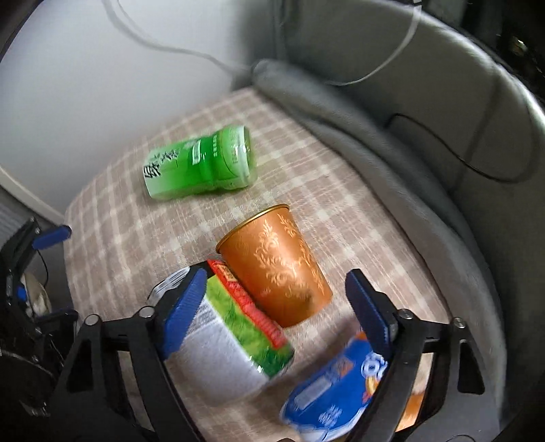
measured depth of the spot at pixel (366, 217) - 21.6 centimeters.
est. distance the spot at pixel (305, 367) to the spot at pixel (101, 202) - 34.2 centimeters.
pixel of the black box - No black box in this image.
